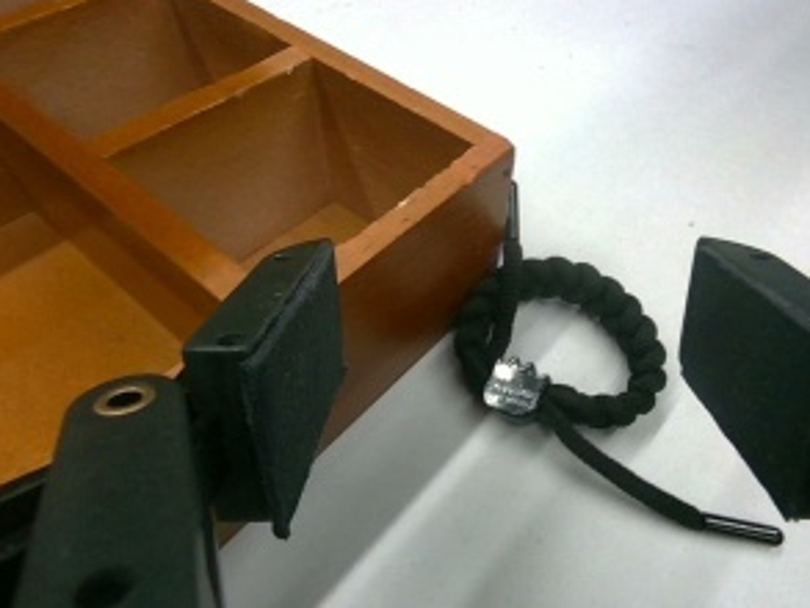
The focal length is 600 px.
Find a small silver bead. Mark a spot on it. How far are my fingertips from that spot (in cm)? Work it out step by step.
Where the fingertips would meet: at (523, 321), depth ≈ 11.2 cm
Small silver bead: at (515, 385), depth ≈ 13.9 cm
Ahead = object depth - fingertip depth = 13.9 - 11.2 = 2.7 cm
Right of the fingertips ≈ 0.1 cm
Down from the fingertips ≈ 1.5 cm
Total distance = √(ahead² + right² + down²) = √(2.7² + 0.1² + 1.5²) = 3.1 cm
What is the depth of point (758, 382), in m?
0.08
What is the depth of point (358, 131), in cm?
15.7
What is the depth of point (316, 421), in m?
0.08
